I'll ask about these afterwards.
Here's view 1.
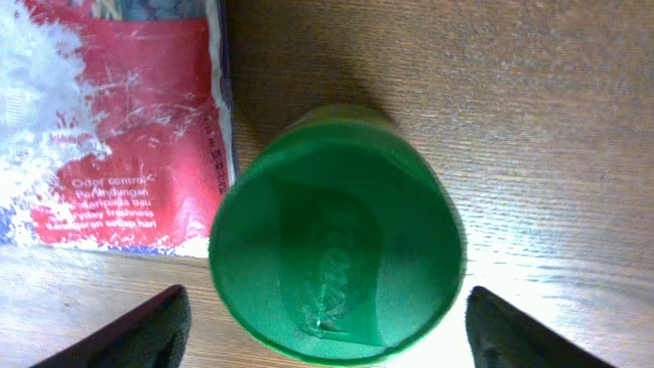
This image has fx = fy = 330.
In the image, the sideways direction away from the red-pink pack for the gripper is right.
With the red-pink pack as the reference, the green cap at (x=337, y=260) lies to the right in the picture.
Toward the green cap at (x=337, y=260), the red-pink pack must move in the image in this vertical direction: down.
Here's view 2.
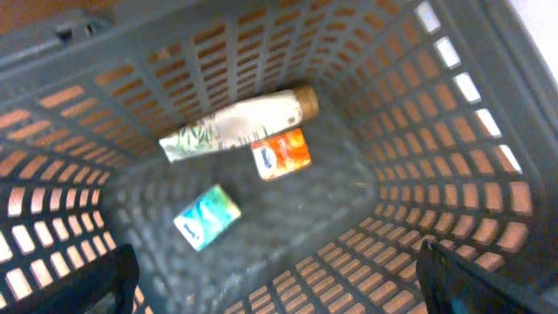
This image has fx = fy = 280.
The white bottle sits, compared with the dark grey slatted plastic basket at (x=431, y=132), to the left in the photo.
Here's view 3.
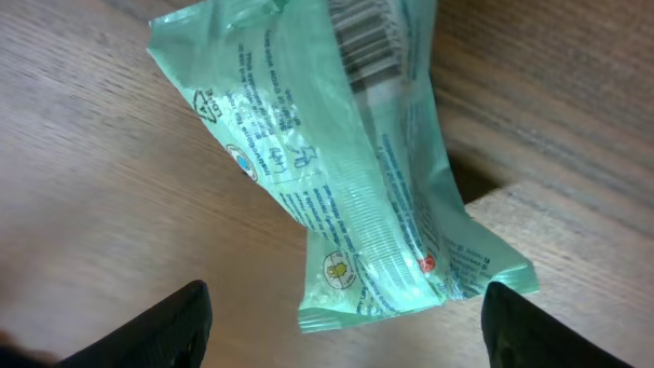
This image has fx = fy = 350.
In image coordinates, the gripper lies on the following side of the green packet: right.
